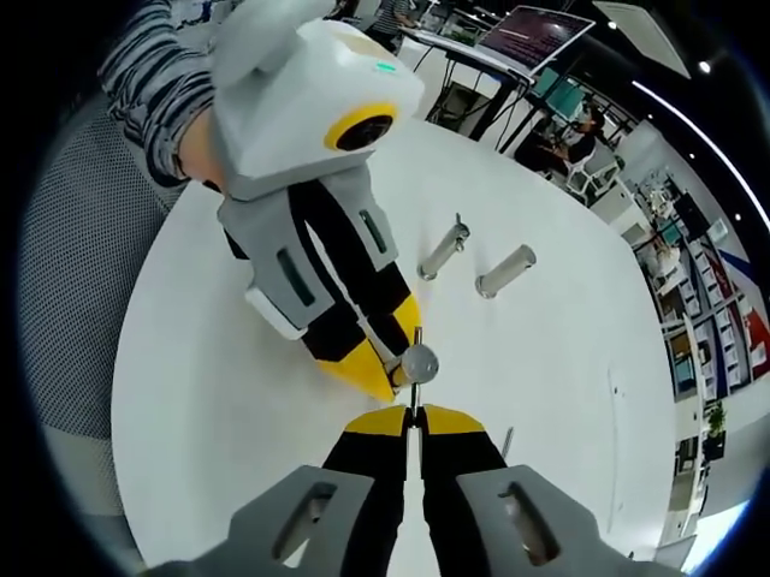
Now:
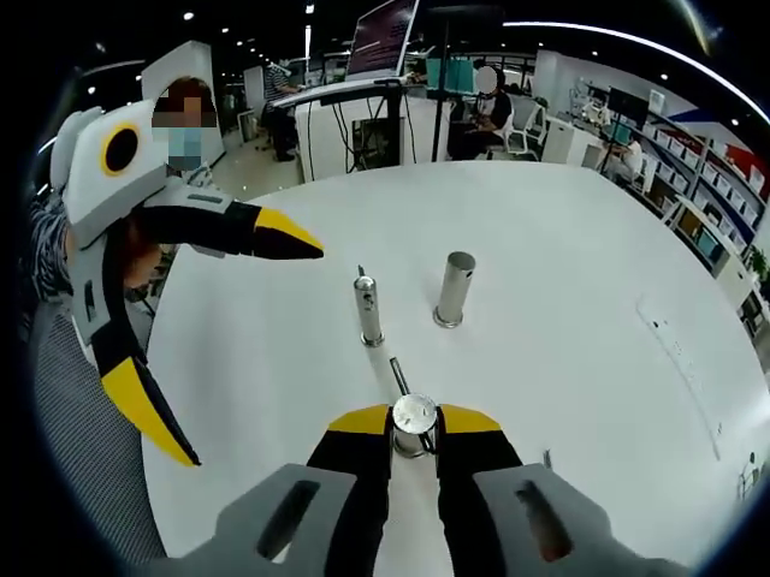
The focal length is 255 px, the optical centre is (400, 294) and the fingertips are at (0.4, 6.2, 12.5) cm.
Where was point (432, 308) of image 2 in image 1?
[477, 275]
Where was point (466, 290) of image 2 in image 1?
[516, 276]
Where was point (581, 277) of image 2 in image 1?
[584, 321]
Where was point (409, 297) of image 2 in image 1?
[464, 256]
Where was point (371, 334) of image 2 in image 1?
[431, 268]
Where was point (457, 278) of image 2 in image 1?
[517, 264]
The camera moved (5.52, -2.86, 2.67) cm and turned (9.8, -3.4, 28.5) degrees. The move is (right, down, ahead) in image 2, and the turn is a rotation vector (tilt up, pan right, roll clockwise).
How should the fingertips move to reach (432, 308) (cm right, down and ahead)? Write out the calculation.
Match in image 1: (477, 275)
Lens distortion: small
With the camera's turn undone = (477, 275) rotated by (-9.8, 3.4, -28.5) degrees = (484, 278)
Shift in x = 484 - 432 = 52 px
Pixels from centre = 484 - 400 = 84 px
Depth = (focal length * move right - pixels from centre * move ahead) / shift = (255 * 5.52 - 84 * 2.67) / 52 = (1407.6 - 224.28) / 52 = 1183.32 / 52 = 22.8 cm
Right of the camera = (x - centre x) * depth / focal length = (432 - 400) * 22.8 / 255 = 2.9 cm
Down from the camera = (y - centre y) * depth / focal length = (308 - 294) * 22.8 / 255 = 1.3 cm
Offset = (right, down, depth) - fingertips = (2.9, 1.3, 22.8) - (0.4, 6.2, 12.5) = (2.5, -4.9, 10.3) cm
Between the fingers? no
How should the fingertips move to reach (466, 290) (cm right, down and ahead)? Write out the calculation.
Match in image 1: (516, 276)
Lens distortion: too large to triangulate
Depth: about 18.0 cm
Right of the camera = (x - centre x) * depth / focal length = (466 - 400) * 18.0 / 255 = 4.7 cm
Down from the camera = (y - centre y) * depth / focal length = (290 - 294) * 18.0 / 255 = -0.3 cm
Offset = (right, down, depth) - fingertips = (4.7, -0.3, 18.0) - (0.4, 6.2, 12.5) = (4.3, -6.5, 5.5) cm
Between the fingers? no
